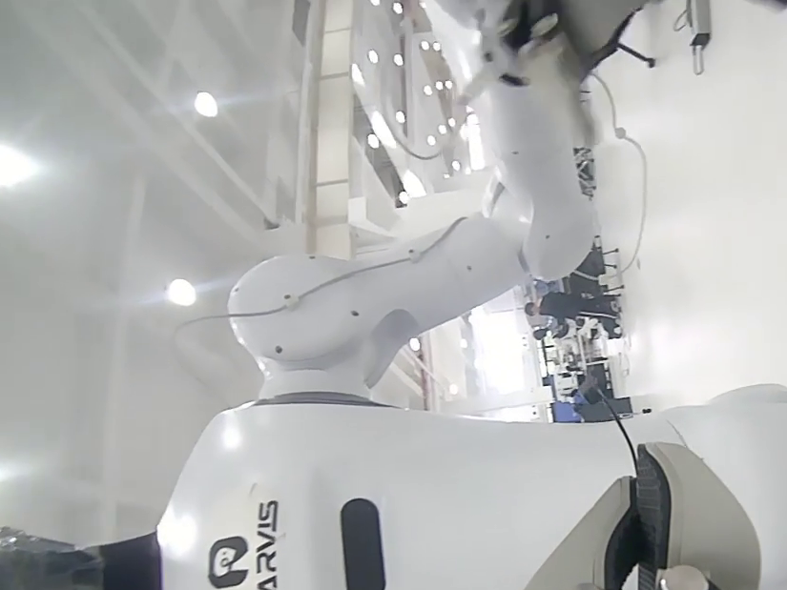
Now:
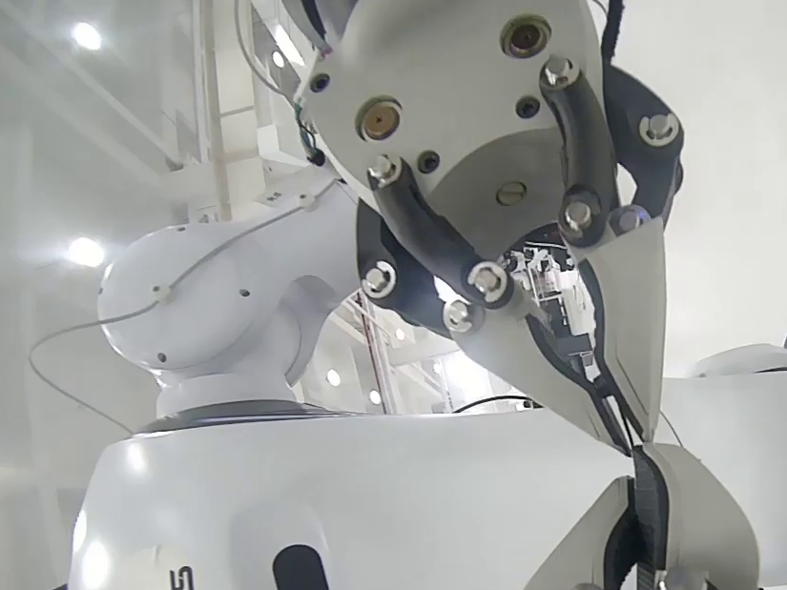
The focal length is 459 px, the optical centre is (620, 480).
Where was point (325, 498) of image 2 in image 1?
[390, 466]
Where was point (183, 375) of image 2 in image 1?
[290, 367]
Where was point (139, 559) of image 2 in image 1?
[236, 493]
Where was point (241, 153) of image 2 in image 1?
[332, 219]
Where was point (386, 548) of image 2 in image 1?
[433, 513]
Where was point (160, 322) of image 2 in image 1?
[284, 322]
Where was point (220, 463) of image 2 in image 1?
[312, 430]
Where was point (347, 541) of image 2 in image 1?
[402, 503]
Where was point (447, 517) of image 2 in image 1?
[486, 495]
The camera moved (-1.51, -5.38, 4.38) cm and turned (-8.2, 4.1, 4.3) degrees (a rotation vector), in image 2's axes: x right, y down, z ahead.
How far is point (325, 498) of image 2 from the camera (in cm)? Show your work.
Same point in image 1: (390, 466)
Lens distortion: too large to triangulate
Depth ≈ 27.4 cm
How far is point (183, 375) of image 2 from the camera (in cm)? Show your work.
Same point in image 1: (290, 367)
Lens distortion: too large to triangulate
Depth ≈ 29.9 cm
